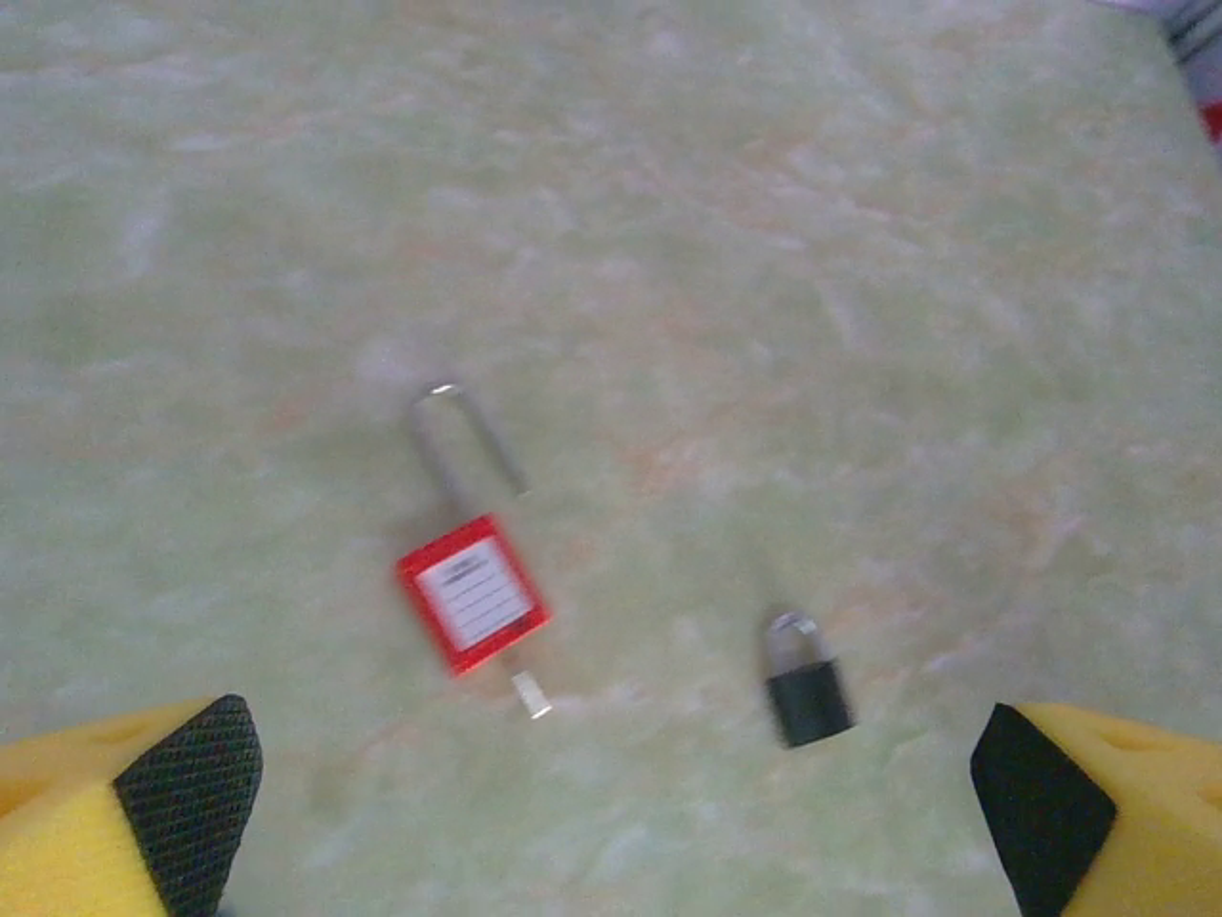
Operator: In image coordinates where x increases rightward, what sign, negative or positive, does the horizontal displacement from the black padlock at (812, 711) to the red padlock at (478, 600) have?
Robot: negative
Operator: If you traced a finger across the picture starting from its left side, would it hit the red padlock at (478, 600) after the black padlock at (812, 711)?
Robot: no
